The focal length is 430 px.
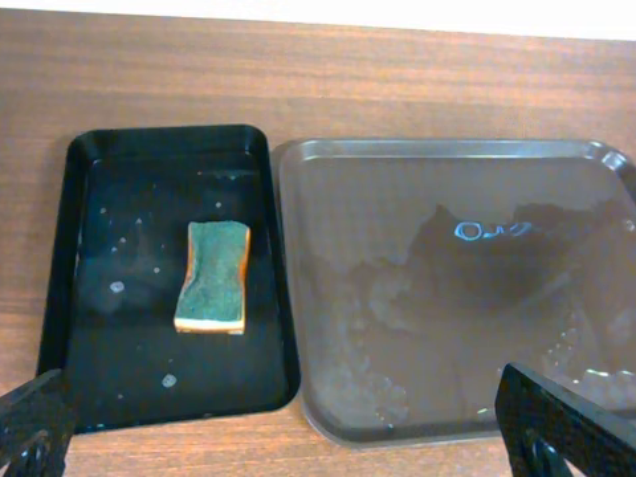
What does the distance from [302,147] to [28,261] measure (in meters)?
0.283

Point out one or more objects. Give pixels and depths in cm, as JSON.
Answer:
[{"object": "small black tray", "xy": [130, 266], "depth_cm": 37.0}, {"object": "sponge", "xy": [215, 277], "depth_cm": 34.9}]

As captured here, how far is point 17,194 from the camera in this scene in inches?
15.42

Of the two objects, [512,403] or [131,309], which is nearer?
[512,403]

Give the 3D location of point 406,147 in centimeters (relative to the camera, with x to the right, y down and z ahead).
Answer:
(9.6, -10.0, 48.3)

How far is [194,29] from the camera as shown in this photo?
546mm

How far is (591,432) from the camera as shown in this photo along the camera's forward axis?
7.0 centimetres

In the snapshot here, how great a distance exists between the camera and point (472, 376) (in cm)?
37.3

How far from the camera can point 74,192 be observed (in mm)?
379

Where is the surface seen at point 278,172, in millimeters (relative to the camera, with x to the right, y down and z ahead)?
(-41, -68, 448)

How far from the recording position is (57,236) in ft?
1.113

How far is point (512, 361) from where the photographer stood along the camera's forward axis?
386 millimetres

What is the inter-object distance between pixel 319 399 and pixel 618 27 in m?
0.690

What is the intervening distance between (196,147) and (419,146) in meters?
0.242

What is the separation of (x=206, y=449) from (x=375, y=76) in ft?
1.507

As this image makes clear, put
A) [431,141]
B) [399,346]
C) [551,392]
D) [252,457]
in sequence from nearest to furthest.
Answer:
1. [551,392]
2. [252,457]
3. [399,346]
4. [431,141]

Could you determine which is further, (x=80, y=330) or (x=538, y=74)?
(x=538, y=74)

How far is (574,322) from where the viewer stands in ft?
1.360
